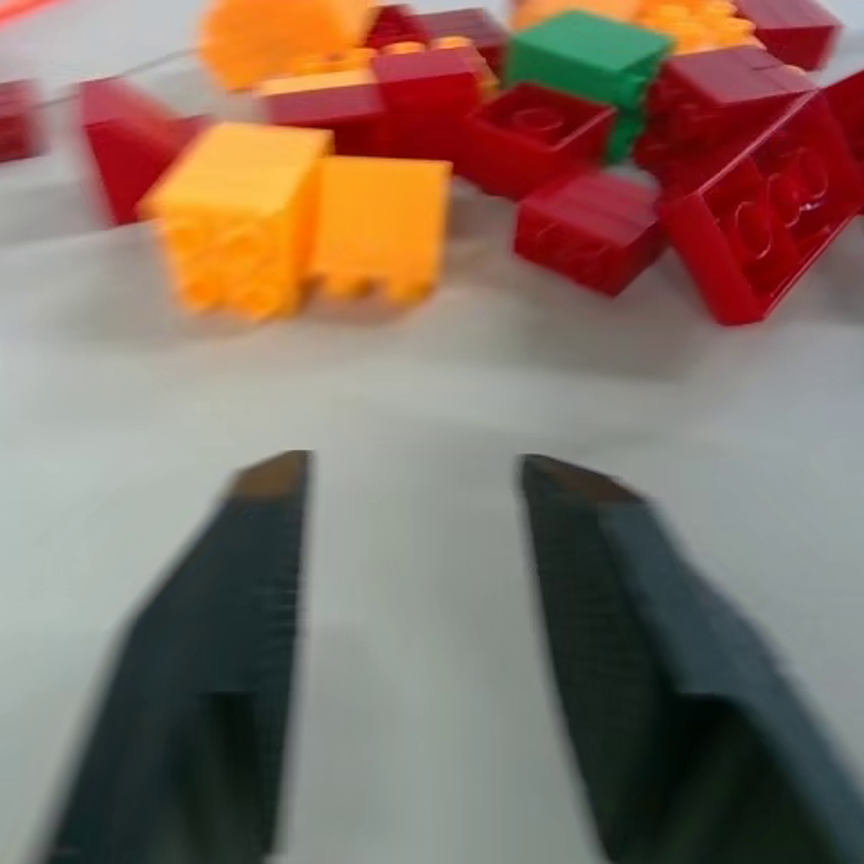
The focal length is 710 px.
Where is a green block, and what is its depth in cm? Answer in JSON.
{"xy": [584, 60], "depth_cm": 20.2}
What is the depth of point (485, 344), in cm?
17.0
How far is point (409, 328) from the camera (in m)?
0.175
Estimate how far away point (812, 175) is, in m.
0.175
